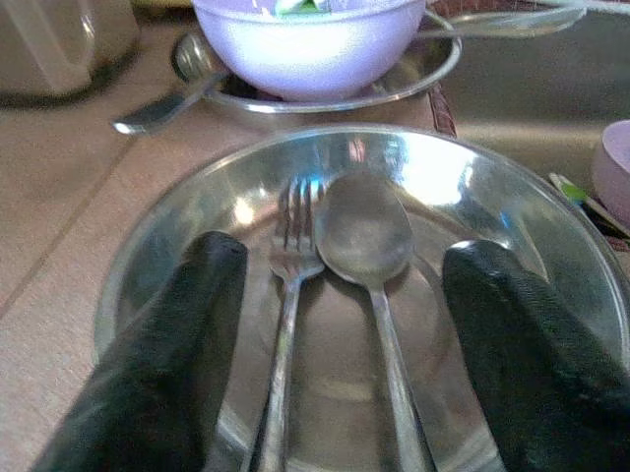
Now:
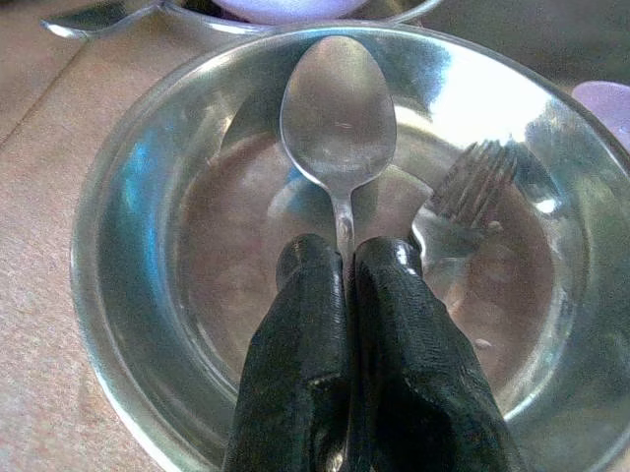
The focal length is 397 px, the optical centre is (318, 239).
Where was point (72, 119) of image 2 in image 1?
[130, 192]
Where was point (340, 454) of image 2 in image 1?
out of view
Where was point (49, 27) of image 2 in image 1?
[115, 125]
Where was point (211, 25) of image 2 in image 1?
[248, 107]
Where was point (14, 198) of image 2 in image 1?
[81, 263]
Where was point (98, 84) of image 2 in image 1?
[152, 159]
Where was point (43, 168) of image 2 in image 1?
[105, 236]
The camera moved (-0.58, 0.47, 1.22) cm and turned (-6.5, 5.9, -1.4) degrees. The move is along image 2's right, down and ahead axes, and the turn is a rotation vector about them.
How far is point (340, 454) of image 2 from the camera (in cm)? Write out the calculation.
In image 1: out of view, so can't triangulate
Depth by eye ≈ 6.5 cm
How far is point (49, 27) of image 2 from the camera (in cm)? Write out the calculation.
In image 1: (115, 125)
Lens distortion: small
Without the rotation = (115, 125) rotated by (6.5, -5.9, 1.4) degrees = (54, 59)
Shift in y = 59 − 27 = 32 px
Pixels from centre = 59 − 239 = -180 px
Depth = (focal length × move down − pixels from centre × move ahead) / shift = (397 × 0.47 − (-180) × 1.22) / 32 = (186.59 − (-219.6)) / 32 = 406.19 / 32 = 12.7 cm
